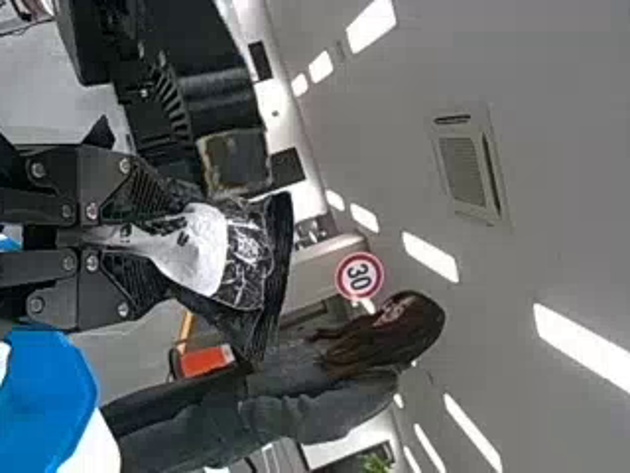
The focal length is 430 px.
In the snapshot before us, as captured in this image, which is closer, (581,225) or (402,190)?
(581,225)

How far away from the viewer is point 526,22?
2.32m

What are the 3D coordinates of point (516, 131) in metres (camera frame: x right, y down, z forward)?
(1.249, -0.653, 2.649)

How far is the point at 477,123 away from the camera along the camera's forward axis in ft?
9.73

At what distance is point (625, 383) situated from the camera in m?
2.40

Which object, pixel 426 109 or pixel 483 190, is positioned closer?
pixel 483 190

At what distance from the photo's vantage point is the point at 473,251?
3.57 meters

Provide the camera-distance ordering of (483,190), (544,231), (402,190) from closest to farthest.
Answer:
(544,231)
(483,190)
(402,190)

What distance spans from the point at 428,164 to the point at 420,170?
172mm

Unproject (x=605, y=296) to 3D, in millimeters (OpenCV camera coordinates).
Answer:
(1615, 335, 2382)

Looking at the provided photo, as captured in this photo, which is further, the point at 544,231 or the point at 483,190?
the point at 483,190

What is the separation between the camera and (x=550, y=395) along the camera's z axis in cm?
318.1

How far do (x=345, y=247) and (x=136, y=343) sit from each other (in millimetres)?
3471

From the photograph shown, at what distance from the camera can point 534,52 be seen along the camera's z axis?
2329 mm

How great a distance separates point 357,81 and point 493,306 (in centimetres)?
270.0

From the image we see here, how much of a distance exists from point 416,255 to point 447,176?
49.07 inches

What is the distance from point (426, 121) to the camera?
11.745ft

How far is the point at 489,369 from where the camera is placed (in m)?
3.93

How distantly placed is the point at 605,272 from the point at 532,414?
172.4 centimetres

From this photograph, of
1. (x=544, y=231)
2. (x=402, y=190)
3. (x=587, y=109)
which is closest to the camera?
(x=587, y=109)

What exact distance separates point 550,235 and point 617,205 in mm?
544

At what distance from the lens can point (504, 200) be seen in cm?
296.4

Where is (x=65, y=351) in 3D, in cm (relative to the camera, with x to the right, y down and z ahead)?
(-32.1, 14.9, 54.3)
